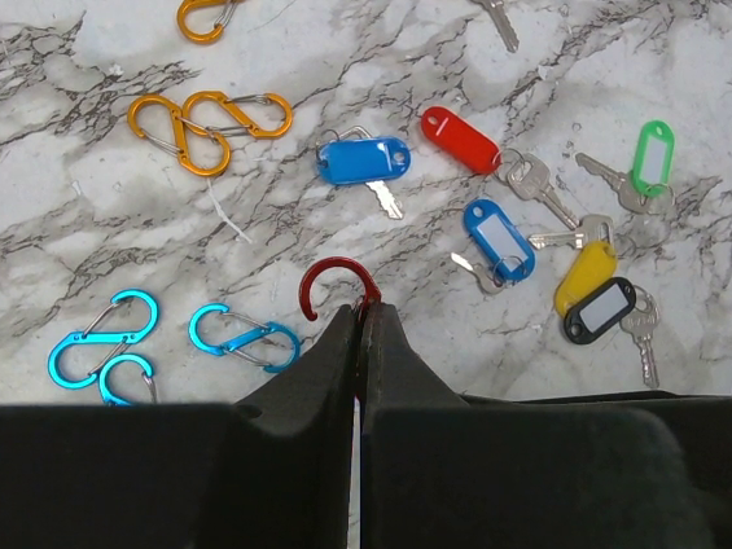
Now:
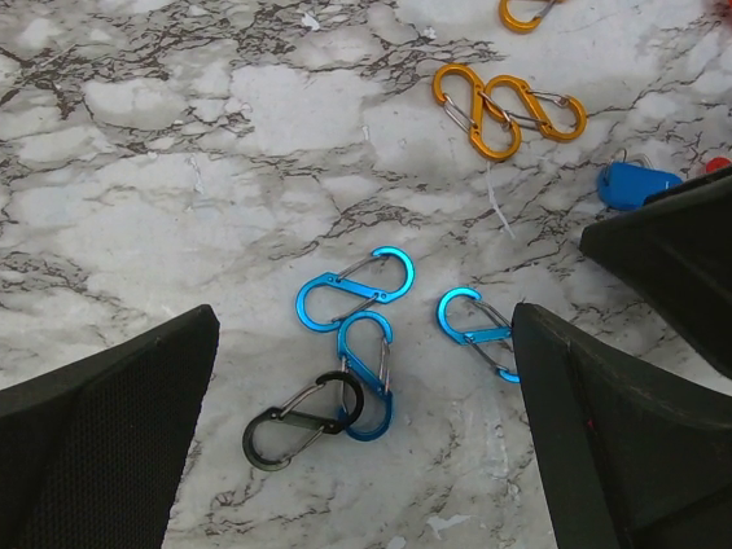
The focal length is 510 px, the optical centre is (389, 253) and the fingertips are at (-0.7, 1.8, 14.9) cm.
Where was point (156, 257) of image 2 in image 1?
out of view
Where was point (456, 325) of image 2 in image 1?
[216, 338]
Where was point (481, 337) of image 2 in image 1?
[239, 342]
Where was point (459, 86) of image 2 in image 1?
[159, 115]
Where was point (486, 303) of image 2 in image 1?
[234, 312]
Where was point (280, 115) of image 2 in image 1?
out of view
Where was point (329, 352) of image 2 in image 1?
[97, 403]
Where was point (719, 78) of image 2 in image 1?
[419, 30]
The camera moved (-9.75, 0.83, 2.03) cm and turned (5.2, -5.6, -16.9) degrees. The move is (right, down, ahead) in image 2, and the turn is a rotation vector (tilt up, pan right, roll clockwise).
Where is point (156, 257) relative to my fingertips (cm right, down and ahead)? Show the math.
Match in image 1: out of view, so can't triangulate
Depth ≈ 20.3 cm
Right of the camera = (x − centre x) × depth / focal length = (156 − 389) × 20.3 / 510 = -9.3 cm
Down from the camera = (y − centre y) × depth / focal length = (257 − 253) × 20.3 / 510 = 0.2 cm
From the fingertips = (right, down, depth) − fingertips = (-9.3, 0.2, 20.3) − (-0.7, 1.8, 14.9) = (-8.6, -1.6, 5.4) cm
Would closing now pinch that exact spot? no
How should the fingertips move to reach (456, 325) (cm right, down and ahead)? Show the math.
Match in image 1: (216, 338)
Lens distortion: small
Corrected for the turn = (216, 338) rotated by (-5.2, 5.6, 16.9) degrees = (244, 336)
Shift in x = 244 − 456 = -212 px
Pixels from centre = 244 − 389 = -145 px
Depth = (focal length × move right − pixels from centre × move ahead) / shift = (510 × (-9.75) − (-145) × 2.03) / (-212) = (-4972.5 − (-294.35)) / (-212) = -4678.15 / (-212) = 22.1 cm
Right of the camera = (x − centre x) × depth / focal length = (456 − 389) × 22.1 / 510 = 2.9 cm
Down from the camera = (y − centre y) × depth / focal length = (325 − 253) × 22.1 / 510 = 3.1 cm
From the fingertips = (right, down, depth) − fingertips = (2.9, 3.1, 22.1) − (-0.7, 1.8, 14.9) = (3.6, 1.3, 7.2) cm
Would closing now pinch that exact spot? no
